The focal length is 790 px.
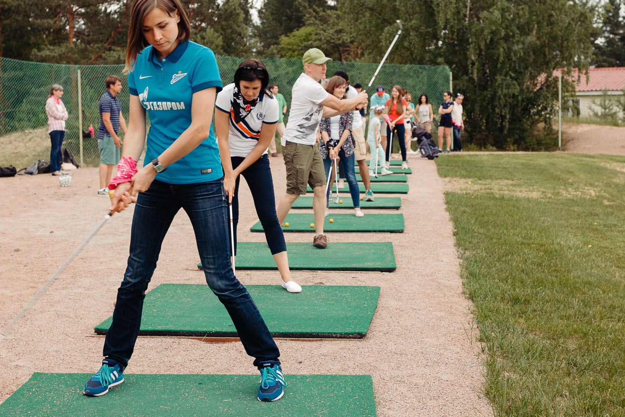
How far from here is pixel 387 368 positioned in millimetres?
4668

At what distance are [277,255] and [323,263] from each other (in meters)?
1.30

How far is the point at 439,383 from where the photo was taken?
4418 mm

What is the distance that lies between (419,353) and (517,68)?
25861 millimetres

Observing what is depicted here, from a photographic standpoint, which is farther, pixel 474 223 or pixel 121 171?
pixel 474 223

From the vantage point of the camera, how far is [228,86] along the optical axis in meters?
6.32

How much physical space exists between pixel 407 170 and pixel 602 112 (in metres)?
22.5

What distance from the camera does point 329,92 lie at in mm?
8799

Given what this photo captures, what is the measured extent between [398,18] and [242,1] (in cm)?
3305

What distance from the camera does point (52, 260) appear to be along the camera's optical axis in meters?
7.97

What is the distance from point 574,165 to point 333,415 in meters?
17.5

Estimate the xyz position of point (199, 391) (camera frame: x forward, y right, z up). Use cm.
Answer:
(422, -61, -98)

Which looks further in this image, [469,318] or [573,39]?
[573,39]

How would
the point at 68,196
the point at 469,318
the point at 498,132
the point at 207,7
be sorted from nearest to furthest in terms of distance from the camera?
the point at 469,318, the point at 68,196, the point at 498,132, the point at 207,7

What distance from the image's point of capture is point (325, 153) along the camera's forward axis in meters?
10.4

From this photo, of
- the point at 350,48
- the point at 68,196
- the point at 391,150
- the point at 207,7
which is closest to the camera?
the point at 68,196

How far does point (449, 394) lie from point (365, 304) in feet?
5.93

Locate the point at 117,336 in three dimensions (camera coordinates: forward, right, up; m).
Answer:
(4.06, -1.01, -0.66)

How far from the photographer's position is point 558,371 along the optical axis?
4.56m

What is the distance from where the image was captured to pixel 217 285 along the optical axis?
3.92 meters

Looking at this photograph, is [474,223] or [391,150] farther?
[391,150]

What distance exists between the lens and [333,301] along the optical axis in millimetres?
6128

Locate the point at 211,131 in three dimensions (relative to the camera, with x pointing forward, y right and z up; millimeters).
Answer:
(3968, -512, 389)
